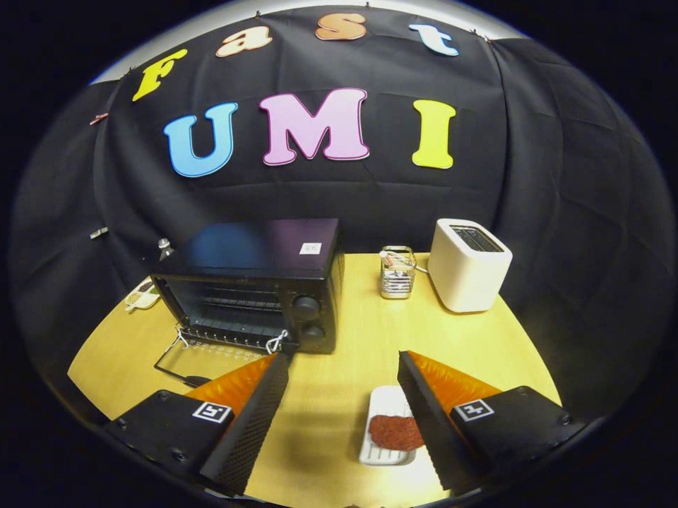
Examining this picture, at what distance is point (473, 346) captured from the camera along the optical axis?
0.35 meters

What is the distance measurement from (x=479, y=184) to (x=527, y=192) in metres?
0.23

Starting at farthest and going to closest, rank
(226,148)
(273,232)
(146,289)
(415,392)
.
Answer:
(226,148) > (146,289) > (273,232) > (415,392)

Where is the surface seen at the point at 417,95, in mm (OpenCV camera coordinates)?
(258, -620, 568)

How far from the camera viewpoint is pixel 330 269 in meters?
0.32

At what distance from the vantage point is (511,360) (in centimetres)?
29.4

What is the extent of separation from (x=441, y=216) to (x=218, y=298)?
776 millimetres

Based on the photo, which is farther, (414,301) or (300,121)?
(300,121)

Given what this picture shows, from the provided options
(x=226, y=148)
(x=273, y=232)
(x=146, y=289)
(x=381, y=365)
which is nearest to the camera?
(x=381, y=365)

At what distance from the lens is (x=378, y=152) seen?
67.9cm

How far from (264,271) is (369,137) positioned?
23.97 inches

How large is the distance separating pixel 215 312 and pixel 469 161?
947 millimetres

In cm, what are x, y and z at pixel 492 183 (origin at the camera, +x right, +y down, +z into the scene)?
(59.7, -32.4, 72.2)

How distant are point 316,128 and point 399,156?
28.8 cm

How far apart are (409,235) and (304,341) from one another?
62.7 centimetres

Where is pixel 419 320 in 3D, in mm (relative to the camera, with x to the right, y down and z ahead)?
(168, 158, 442)

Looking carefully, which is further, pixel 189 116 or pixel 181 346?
pixel 189 116

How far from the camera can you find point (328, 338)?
0.34 metres

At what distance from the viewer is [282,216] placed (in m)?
0.78

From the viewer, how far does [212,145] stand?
64.2cm

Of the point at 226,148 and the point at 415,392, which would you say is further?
the point at 226,148

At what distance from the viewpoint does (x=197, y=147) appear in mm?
638

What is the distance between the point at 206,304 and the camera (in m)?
0.45
